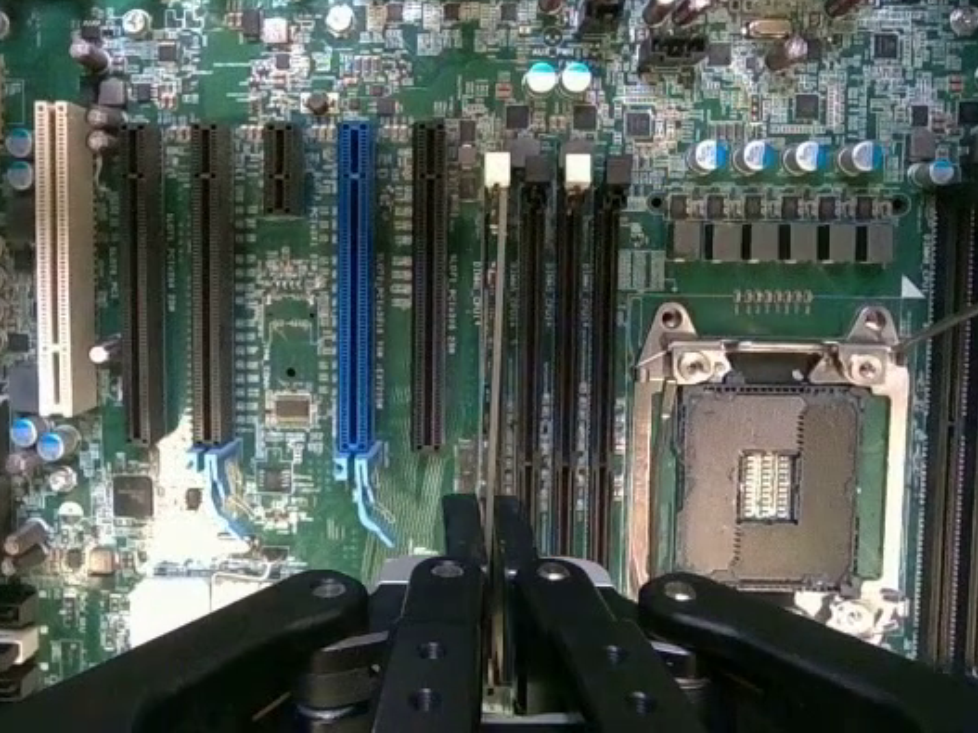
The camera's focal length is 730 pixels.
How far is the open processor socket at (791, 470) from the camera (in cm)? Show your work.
True size ~ 7.6 cm
Edge pixels: (631, 466), (902, 473)
Size in pixels = sqrt((902 - 631)**2 + (473 - 466)**2) = 271 px
Depth = focal length * true size / size in pixels = 730 * 7.6 / 271 = 20.5 cm
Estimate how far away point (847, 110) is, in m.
0.199
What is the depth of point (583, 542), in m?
0.206
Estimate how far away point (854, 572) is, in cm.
20.3
